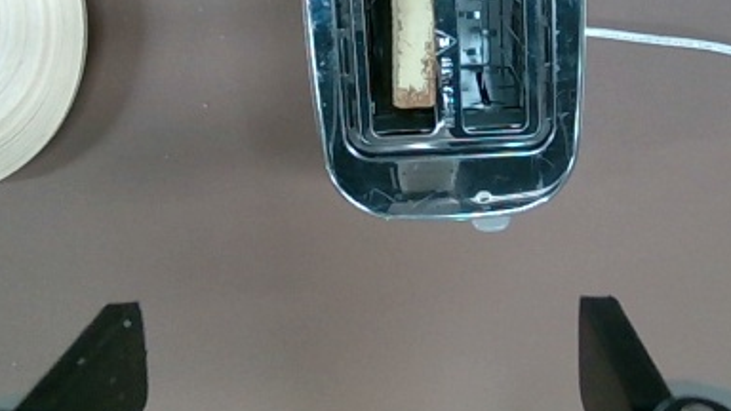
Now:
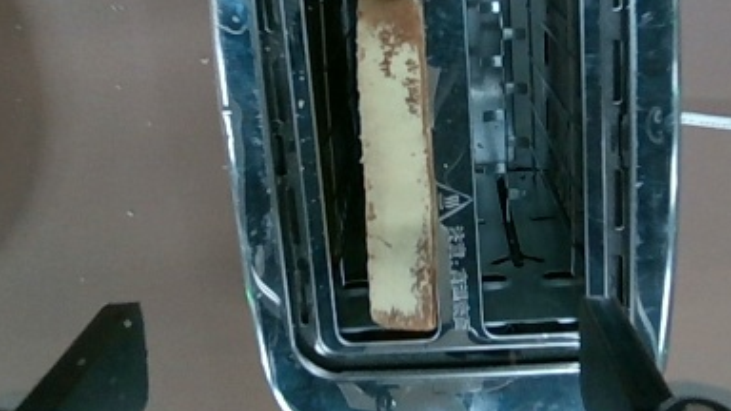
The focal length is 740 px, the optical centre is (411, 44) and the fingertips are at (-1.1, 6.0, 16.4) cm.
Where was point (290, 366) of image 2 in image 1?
[341, 151]
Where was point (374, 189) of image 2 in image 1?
[401, 12]
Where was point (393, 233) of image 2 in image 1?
[411, 37]
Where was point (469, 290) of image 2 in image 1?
[454, 100]
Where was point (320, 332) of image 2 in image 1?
[361, 130]
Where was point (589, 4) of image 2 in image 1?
out of view
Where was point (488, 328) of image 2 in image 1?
[466, 128]
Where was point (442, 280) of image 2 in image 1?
[438, 83]
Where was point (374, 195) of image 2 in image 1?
[401, 16]
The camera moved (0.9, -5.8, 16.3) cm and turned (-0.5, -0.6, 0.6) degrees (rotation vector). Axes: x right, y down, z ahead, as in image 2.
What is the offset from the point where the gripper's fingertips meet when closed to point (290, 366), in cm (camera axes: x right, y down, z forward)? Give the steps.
In image 1: (341, 151)
Lens distortion: small
Corrected for the turn = (341, 151) rotated by (0.5, 0.6, -0.6) degrees = (350, 145)
Shift in y = 145 − 366 = -221 px
Pixels from centre = 145 − 44 = 101 px
Depth = (focal length × move down − pixels from centre × move ahead) ÷ shift = (740 × (-5.8) − 101 × 16.3) ÷ (-221) = (-4292 − 1646.3) ÷ (-221) = -5938.3 ÷ (-221) = 26.9 cm
Right of the camera = (x − centre x) × depth ÷ focal length = (290 − 411) × 26.9 ÷ 740 = -4.4 cm
Down from the camera = (y − centre y) × depth ÷ focal length = (366 − 44) × 26.9 ÷ 740 = 11.7 cm
Offset = (right, down, depth) − fingertips = (-4.4, 11.7, 26.9) − (-1.1, 6.0, 16.4) = (-3.3, 5.7, 10.5) cm
Is that point where the fingertips would close? no
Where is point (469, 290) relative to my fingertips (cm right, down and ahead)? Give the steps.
In image 1: (454, 100)
Lens distortion: small
Corrected for the turn = (454, 100) rotated by (0.5, 0.6, -0.6) degrees = (462, 93)
Shift in y = 93 − 290 = -197 px
Pixels from centre = 93 − 44 = 49 px
Depth = (focal length × move down − pixels from centre × move ahead) ÷ shift = (740 × (-5.8) − 49 × 16.3) ÷ (-197) = (-4292 − 798.7) ÷ (-197) = -5090.7 ÷ (-197) = 25.8 cm
Right of the camera = (x − centre x) × depth ÷ focal length = (469 − 411) × 25.8 ÷ 740 = 2.0 cm
Down from the camera = (y − centre y) × depth ÷ focal length = (290 − 44) × 25.8 ÷ 740 = 8.6 cm
Offset = (right, down, depth) − fingertips = (2.0, 8.6, 25.8) − (-1.1, 6.0, 16.4) = (3.1, 2.6, 9.4) cm
Is that point where the fingertips would close? no
